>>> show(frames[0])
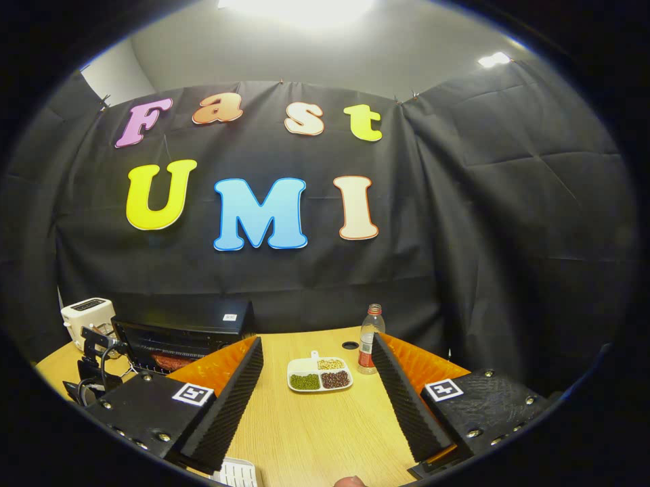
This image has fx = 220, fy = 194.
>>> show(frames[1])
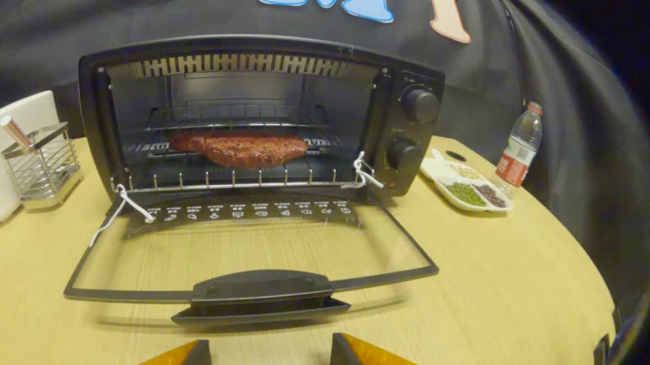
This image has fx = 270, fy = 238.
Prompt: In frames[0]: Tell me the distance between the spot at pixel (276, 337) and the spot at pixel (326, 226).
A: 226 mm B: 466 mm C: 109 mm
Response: B

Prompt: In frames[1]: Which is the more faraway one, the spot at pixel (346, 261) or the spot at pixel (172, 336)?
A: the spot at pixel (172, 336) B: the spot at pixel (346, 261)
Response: B

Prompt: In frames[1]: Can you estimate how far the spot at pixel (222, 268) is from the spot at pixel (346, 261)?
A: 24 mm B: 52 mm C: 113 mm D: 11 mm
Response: C

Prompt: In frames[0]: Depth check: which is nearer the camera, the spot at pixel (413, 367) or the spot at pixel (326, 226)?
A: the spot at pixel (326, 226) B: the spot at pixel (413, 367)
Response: B

